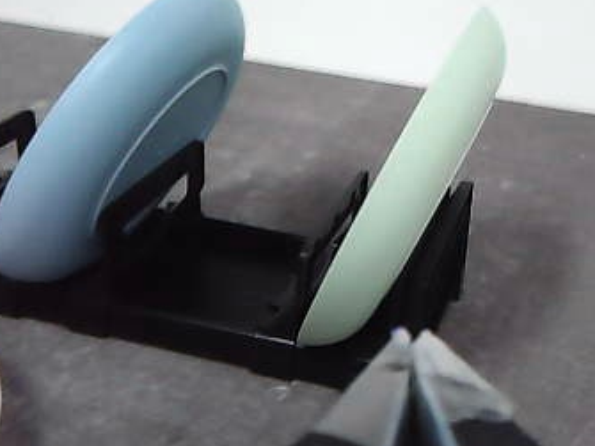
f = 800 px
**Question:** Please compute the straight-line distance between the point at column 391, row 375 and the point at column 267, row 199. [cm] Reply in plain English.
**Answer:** The distance from the point at column 391, row 375 to the point at column 267, row 199 is 49.6 cm.

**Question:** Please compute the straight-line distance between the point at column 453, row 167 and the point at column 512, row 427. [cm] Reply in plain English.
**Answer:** The distance from the point at column 453, row 167 to the point at column 512, row 427 is 25.7 cm.

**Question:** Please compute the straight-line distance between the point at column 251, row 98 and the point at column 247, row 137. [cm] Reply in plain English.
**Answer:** The distance from the point at column 251, row 98 to the point at column 247, row 137 is 8.7 cm.

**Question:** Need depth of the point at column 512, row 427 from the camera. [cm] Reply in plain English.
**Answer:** The estimated depth of the point at column 512, row 427 from the camera is 9.8 cm.

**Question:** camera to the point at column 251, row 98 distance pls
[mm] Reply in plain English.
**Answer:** The distance from the camera to the point at column 251, row 98 is 772 mm.

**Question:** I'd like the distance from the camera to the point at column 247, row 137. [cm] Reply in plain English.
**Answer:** The estimated depth of the point at column 247, row 137 from the camera is 69.7 cm.

